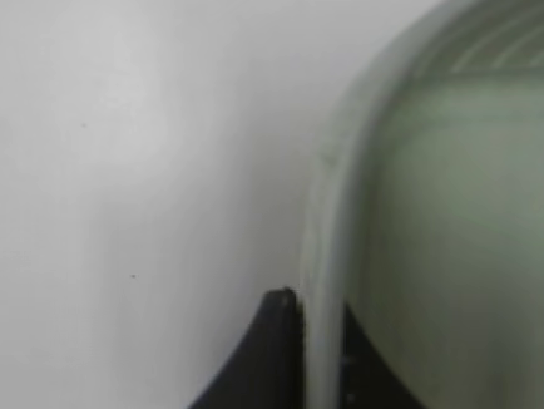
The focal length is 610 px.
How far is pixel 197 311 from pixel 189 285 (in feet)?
0.037

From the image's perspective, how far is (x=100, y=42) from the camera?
22.0cm

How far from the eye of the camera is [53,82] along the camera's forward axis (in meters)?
0.220

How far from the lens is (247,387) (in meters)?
0.086

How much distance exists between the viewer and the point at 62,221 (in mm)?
231

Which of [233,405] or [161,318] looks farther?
[161,318]

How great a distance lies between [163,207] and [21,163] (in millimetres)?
52

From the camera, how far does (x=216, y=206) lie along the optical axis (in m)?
0.238

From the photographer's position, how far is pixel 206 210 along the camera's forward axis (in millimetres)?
238

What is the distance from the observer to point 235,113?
0.232m

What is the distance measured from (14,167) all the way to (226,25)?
0.301 ft

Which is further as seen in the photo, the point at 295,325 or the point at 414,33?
the point at 414,33

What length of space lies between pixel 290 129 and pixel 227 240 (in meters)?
0.049

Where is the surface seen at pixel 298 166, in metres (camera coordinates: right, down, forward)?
(0.010, -0.015, 0.239)

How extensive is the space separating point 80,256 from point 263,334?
0.152m

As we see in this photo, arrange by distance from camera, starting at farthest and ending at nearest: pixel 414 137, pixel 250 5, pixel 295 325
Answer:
1. pixel 250 5
2. pixel 414 137
3. pixel 295 325

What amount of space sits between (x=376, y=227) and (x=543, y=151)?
57 millimetres

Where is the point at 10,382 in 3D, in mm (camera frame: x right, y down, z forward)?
(-98, 66, 240)

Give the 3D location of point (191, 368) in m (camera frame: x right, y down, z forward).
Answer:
(-0.032, 0.065, 0.249)

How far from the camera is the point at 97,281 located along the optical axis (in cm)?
23.7

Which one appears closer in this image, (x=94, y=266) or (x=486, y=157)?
(x=486, y=157)

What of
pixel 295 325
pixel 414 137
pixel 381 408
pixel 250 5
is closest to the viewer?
pixel 381 408

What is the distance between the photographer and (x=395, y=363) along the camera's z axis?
0.614 feet
